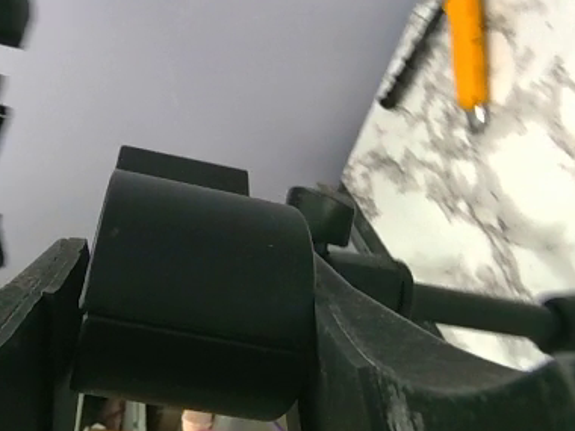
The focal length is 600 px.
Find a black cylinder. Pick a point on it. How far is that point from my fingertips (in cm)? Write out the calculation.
Where the fingertips would meet: at (185, 254), depth ≈ 14.9 cm
Black cylinder: at (197, 300), depth ≈ 10.7 cm
Ahead = object depth − fingertip depth = 10.7 − 14.9 = -4.2 cm
Right of the fingertips ≈ 0.4 cm
Down from the fingertips ≈ 0.3 cm
Total distance = √(ahead² + right² + down²) = √((-4.2)² + 0.4² + 0.3²) = 4.2 cm
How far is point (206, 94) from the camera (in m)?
0.71
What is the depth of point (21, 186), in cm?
74.5
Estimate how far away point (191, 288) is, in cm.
10.8
